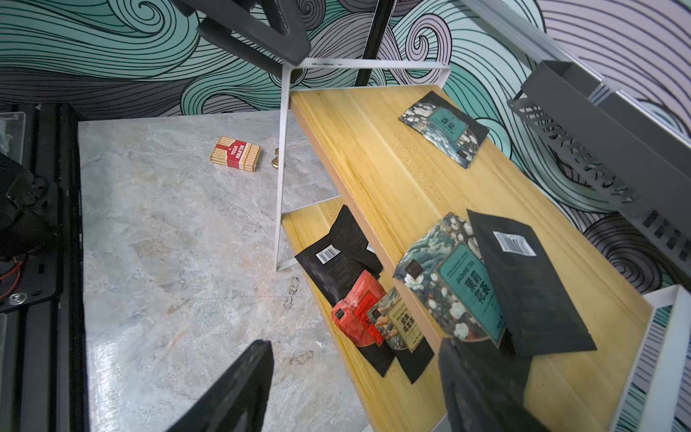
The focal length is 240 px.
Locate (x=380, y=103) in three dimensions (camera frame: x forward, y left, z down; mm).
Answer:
(240, -29, -101)

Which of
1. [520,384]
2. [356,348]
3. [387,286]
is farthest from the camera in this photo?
[387,286]

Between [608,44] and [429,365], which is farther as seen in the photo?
[608,44]

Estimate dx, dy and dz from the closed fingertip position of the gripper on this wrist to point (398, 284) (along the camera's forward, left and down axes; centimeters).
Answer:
(4.7, -2.7, -1.1)

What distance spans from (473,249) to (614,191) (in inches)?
10.34

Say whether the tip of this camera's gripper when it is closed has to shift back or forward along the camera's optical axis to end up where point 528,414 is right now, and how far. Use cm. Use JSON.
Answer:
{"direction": "back", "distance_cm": 3.3}

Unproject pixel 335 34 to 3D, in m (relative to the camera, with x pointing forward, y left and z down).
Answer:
(0.668, 0.045, -0.460)

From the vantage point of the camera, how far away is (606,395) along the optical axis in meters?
0.143

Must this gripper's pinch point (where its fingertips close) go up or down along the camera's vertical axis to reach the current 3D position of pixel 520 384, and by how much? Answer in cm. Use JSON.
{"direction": "down", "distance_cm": 3.5}

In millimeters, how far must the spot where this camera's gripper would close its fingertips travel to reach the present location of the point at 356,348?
205

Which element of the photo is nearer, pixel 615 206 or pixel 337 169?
pixel 337 169

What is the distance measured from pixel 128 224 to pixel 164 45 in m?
0.356

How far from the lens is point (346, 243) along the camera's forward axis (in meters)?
0.338

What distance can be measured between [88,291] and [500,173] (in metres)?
0.570

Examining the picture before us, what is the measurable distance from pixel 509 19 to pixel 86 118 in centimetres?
88.5

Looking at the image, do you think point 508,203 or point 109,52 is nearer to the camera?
point 508,203

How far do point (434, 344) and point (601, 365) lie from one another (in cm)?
11.5

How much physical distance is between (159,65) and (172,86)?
0.047m

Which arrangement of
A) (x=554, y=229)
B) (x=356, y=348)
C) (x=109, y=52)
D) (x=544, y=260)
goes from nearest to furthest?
(x=544, y=260), (x=554, y=229), (x=356, y=348), (x=109, y=52)

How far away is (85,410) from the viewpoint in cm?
30.2

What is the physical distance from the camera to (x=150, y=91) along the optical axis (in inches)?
21.82

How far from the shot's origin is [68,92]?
0.489m

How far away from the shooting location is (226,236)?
18.14 inches

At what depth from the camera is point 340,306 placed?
290mm

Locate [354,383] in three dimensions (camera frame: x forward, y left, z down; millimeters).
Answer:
(262, -3, 172)

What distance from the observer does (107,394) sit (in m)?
0.314

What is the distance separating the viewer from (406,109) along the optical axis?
0.247 m
